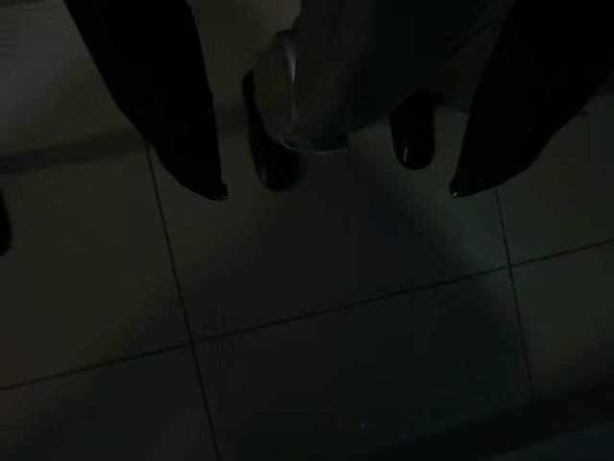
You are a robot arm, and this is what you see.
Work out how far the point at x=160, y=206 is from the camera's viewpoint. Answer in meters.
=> That's 0.634 m.
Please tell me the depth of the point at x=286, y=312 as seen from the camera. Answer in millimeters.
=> Its depth is about 677 mm.
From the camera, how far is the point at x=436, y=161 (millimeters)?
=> I'd say 687 mm.
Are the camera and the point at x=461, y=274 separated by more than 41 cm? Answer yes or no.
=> yes
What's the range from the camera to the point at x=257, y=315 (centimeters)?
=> I'd say 67.1 cm.
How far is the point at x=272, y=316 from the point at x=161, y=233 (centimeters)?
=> The distance is about 23.7 cm.
